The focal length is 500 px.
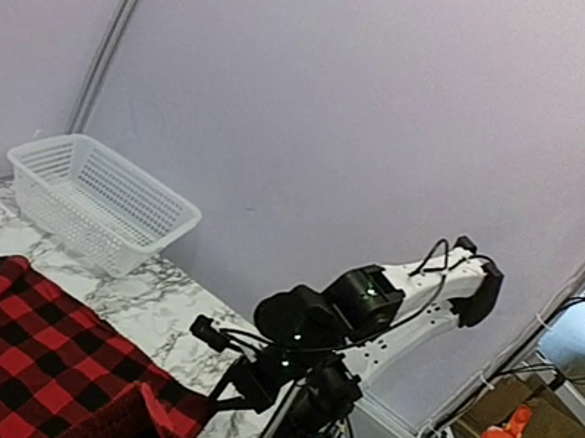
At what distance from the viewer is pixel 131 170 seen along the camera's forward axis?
3.329ft

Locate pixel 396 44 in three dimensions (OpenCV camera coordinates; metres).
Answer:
(0.185, -0.306, 0.823)

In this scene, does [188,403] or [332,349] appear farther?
[188,403]

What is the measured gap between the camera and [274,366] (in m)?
0.595

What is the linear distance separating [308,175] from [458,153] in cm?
27.9

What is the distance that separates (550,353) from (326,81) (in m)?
0.658

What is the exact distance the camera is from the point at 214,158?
3.231 ft

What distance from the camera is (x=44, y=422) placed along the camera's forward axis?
0.521m

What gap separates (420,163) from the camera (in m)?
0.856

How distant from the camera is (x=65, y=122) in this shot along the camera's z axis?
3.318ft

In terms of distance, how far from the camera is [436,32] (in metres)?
0.795

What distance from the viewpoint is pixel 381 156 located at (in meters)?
0.876

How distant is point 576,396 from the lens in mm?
787

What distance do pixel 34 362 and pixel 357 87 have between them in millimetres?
691

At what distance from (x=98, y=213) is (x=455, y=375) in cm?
80.6

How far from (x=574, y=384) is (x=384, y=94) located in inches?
24.93

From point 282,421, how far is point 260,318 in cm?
30.9

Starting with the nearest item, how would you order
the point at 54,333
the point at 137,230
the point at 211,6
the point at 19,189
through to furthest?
1. the point at 54,333
2. the point at 19,189
3. the point at 211,6
4. the point at 137,230

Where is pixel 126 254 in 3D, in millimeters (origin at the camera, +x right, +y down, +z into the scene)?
(-281, 57, 807)

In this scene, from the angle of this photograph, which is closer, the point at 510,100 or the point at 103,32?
the point at 510,100

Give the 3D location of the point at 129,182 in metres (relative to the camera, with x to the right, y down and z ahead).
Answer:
(-0.345, -0.082, 1.016)

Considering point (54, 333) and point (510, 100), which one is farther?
point (510, 100)

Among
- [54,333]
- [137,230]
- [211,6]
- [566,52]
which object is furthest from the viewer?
[137,230]
